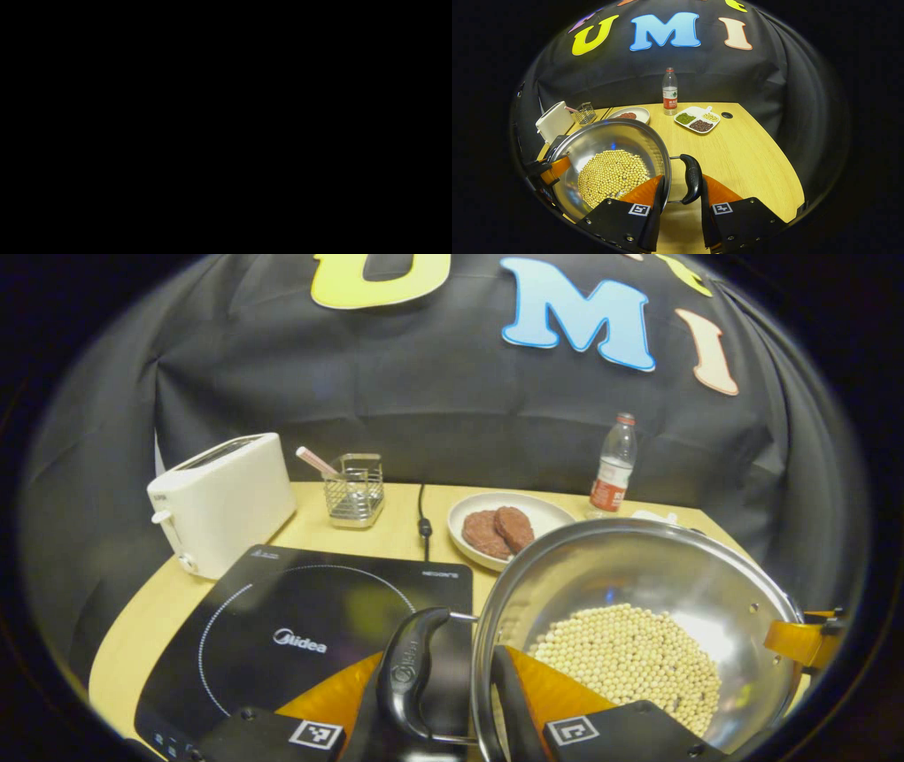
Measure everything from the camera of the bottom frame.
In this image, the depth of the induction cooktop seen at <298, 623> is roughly 20.4 cm.
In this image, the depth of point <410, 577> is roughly 27.8 cm.
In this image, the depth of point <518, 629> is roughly 17.1 cm.
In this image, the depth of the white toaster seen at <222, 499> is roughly 28.6 cm.
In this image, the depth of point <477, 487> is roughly 64.8 cm.
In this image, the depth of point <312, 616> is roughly 21.4 cm.
